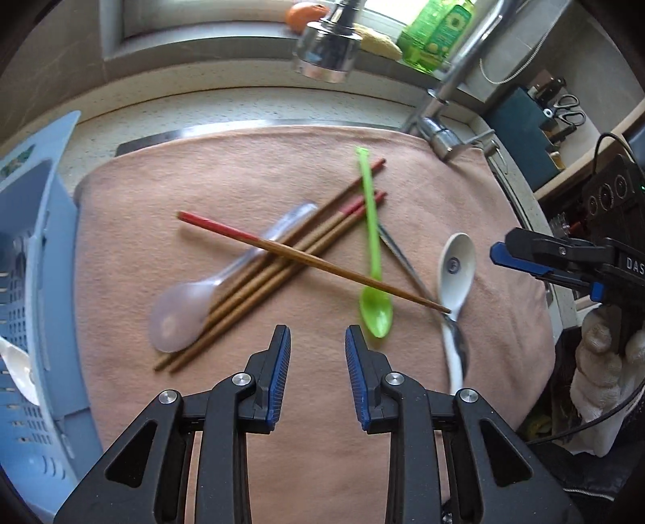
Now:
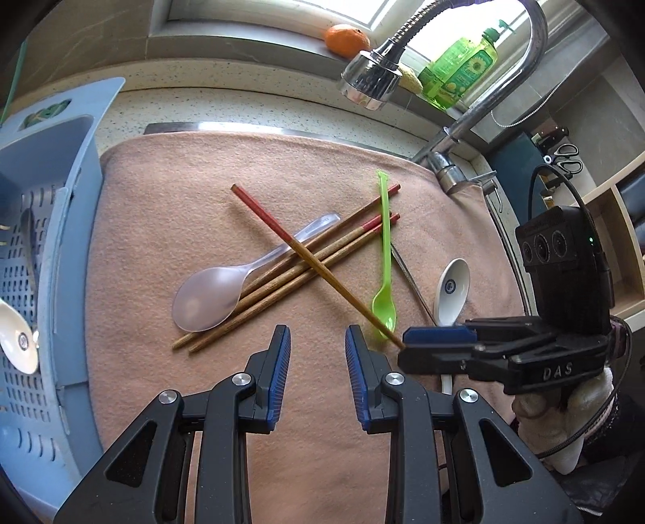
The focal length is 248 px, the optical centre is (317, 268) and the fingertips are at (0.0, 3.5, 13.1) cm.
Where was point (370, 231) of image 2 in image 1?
[353, 215]
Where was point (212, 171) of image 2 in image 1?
[175, 183]
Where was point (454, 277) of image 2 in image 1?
[457, 254]
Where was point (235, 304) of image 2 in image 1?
[206, 319]
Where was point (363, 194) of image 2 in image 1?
[343, 175]
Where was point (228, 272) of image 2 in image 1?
[197, 286]
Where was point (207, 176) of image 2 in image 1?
[170, 189]
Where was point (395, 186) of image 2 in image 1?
[379, 161]
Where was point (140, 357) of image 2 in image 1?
[127, 381]
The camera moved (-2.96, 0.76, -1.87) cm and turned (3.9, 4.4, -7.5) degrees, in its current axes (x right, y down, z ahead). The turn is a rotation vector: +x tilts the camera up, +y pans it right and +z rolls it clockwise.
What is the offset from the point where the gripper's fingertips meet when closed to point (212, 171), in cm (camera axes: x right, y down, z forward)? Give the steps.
Match in image 1: (175, 183)
Lens distortion: too large to triangulate
Depth by eye ≈ 17.8 cm
Right of the camera ≈ -8.6 cm
Down from the camera ≈ -7.8 cm
From the fingertips = (right, down, depth) - fingertips = (-8.6, -7.8, 17.8) - (0.0, 3.5, 13.1) = (-8.6, -11.3, 4.7) cm
Would closing now pinch that exact spot? no
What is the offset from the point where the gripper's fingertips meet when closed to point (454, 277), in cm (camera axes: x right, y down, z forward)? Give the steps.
Match in image 1: (457, 254)
Lens distortion: too large to triangulate
Depth by eye ≈ 22.2 cm
Right of the camera ≈ 13.7 cm
Down from the camera ≈ 0.9 cm
From the fingertips = (right, down, depth) - fingertips = (13.7, 0.9, 22.2) - (0.0, 3.5, 13.1) = (13.7, -2.6, 9.1) cm
Would closing now pinch that exact spot? no
